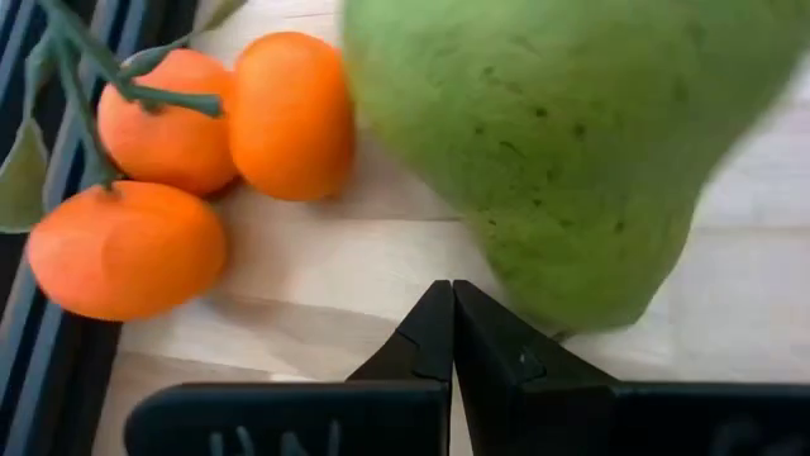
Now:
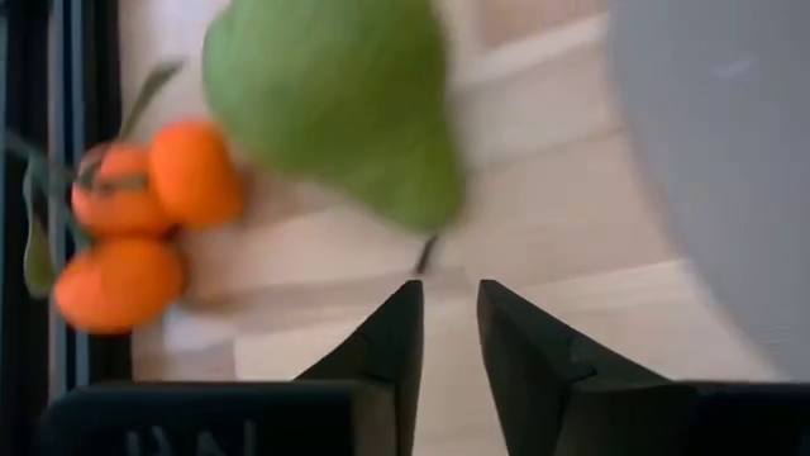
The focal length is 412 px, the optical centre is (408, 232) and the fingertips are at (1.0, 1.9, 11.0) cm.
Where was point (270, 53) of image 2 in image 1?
out of view
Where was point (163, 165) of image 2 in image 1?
[254, 89]
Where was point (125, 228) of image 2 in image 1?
[163, 168]
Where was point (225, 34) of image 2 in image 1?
out of view
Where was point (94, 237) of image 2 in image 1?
[116, 168]
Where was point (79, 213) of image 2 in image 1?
[103, 128]
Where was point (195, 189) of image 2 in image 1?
[290, 137]
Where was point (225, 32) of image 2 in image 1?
out of view
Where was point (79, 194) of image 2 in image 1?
[111, 100]
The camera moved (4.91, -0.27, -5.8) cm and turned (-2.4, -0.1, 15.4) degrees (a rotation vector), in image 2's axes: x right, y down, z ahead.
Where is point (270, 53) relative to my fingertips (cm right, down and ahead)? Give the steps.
Match in image 1: out of view, so can't triangulate
Depth ≈ 11.1 cm
Right of the camera = (x − centre x) × depth ÷ focal length = (270 − 408) × 11.1 ÷ 412 = -3.7 cm
Down from the camera = (y − centre y) × depth ÷ focal length = (53 − 232) × 11.1 ÷ 412 = -4.8 cm
Offset = (right, down, depth) − fingertips = (-3.7, -4.8, 11.1) − (1.0, 1.9, 11.0) = (-4.7, -6.7, 0.1) cm
Between the fingers? no
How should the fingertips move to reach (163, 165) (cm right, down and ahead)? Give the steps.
Match in image 1: (254, 89)
Lens distortion: small
Corrected for the turn = (254, 89) rotated by (2.4, 0.1, -15.4) degrees = (218, 117)
Parallax in x = 218 − 163 = 55 px
Pixels from centre = 218 − 408 = -190 px
Depth = (focal length × move right − pixels from centre × move ahead) ÷ parallax = (412 × 4.91 − (-190) × (-5.8)) ÷ 55 = (2022.92 − 1102) ÷ 55 = 920.92 ÷ 55 = 16.7 cm
Right of the camera = (x − centre x) × depth ÷ focal length = (163 − 408) × 16.7 ÷ 412 = -9.9 cm
Down from the camera = (y − centre y) × depth ÷ focal length = (165 − 232) × 16.7 ÷ 412 = -2.7 cm
Offset = (right, down, depth) − fingertips = (-9.9, -2.7, 16.7) − (1.0, 1.9, 11.0) = (-10.9, -4.6, 5.7) cm
Between the fingers? no
